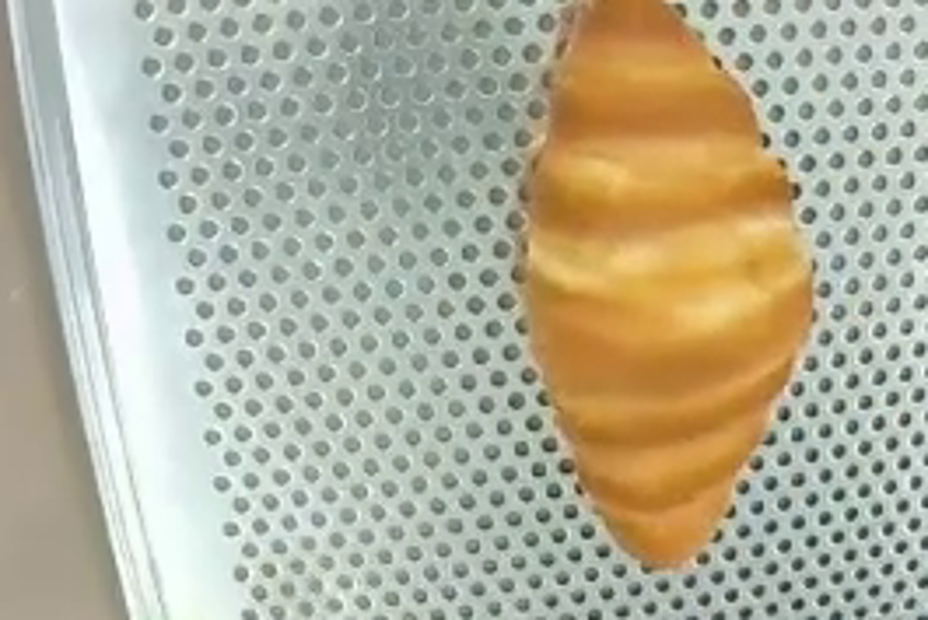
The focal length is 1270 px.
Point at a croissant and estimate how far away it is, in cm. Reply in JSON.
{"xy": [670, 292], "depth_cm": 27.8}
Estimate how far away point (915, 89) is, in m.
0.321
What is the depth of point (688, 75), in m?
0.280
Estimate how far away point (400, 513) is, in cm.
33.7
